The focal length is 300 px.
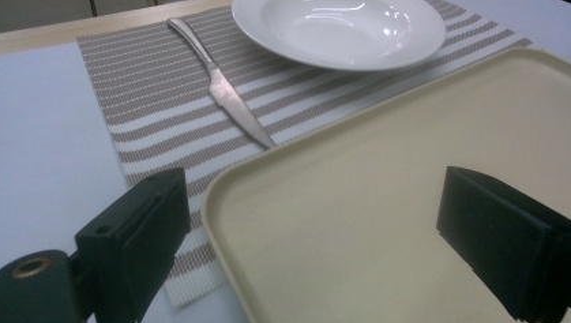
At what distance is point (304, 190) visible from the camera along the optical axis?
0.195 m

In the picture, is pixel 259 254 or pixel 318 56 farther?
pixel 318 56

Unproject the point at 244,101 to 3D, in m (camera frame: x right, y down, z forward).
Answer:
(-0.035, -0.051, 0.251)

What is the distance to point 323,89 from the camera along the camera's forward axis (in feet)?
0.876

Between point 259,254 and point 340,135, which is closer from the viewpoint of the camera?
point 259,254

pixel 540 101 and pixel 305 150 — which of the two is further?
pixel 540 101

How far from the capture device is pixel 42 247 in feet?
0.537

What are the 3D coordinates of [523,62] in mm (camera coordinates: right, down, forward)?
(251, -105, 310)

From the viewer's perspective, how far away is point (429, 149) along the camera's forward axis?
0.736 feet

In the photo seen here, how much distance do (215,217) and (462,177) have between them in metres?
0.134

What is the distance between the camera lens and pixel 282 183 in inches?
7.74

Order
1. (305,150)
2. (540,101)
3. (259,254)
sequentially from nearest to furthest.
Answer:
(259,254) < (305,150) < (540,101)

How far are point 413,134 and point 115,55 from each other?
0.283 meters

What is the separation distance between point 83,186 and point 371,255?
185mm

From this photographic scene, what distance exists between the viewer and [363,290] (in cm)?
15.8

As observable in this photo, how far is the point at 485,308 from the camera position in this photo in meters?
0.156

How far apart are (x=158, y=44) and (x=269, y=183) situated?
20.7cm

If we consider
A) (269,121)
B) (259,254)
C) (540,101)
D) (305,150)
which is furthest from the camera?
(540,101)

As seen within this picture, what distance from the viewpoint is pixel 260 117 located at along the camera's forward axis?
0.785 ft

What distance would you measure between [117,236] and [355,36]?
31.9 centimetres

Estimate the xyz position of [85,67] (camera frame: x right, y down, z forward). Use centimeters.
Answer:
(-18.4, -8.6, 26.9)

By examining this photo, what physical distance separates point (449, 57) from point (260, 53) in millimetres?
199

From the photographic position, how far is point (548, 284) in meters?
0.063
